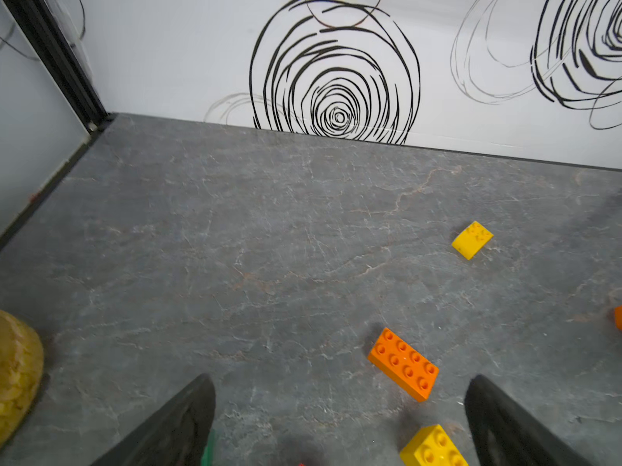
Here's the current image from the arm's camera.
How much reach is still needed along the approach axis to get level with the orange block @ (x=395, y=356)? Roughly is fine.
About 12 centimeters

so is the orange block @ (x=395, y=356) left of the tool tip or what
No

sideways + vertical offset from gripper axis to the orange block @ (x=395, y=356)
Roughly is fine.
Right by 5 centimeters, down by 13 centimeters

